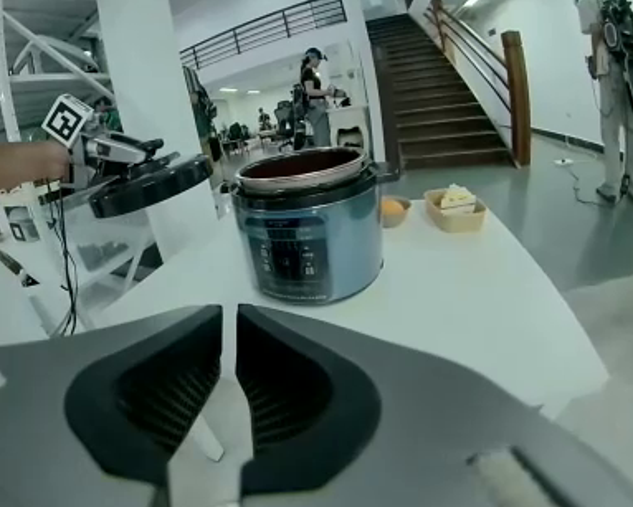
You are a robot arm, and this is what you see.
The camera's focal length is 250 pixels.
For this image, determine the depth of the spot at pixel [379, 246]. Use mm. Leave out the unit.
412
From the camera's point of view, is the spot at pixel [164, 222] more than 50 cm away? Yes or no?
yes
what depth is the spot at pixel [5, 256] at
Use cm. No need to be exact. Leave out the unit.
83
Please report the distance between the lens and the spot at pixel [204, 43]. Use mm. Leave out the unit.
4867
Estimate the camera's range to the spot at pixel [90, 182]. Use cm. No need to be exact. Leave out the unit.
31
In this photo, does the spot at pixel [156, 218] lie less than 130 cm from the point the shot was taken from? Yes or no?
yes
